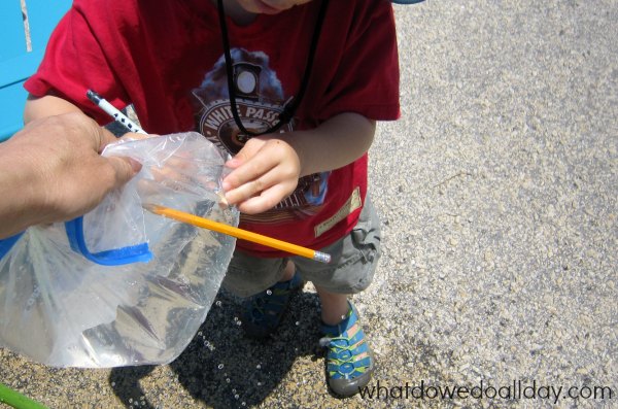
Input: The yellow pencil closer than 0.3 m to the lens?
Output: nope
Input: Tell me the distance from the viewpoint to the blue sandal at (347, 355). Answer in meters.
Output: about 1.27 m
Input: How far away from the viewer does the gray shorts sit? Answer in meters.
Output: about 1.17 m
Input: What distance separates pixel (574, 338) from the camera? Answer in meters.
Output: about 1.31 m
